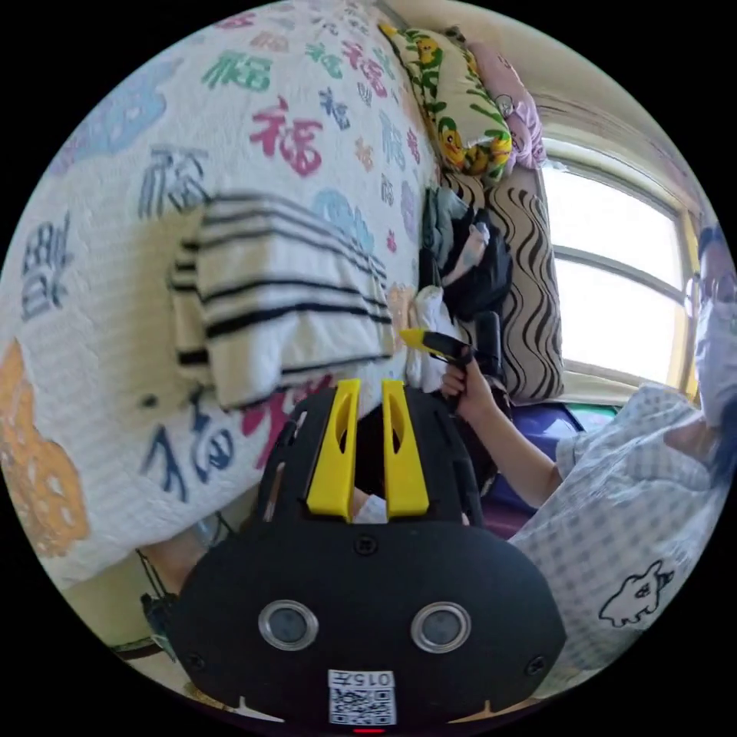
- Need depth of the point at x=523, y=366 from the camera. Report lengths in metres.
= 0.784
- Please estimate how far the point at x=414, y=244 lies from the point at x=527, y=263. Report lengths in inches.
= 23.3
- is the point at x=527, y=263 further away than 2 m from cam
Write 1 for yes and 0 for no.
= 0
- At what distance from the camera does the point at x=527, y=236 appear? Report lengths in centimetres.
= 65.7
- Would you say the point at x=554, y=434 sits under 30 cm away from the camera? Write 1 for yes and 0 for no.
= 0
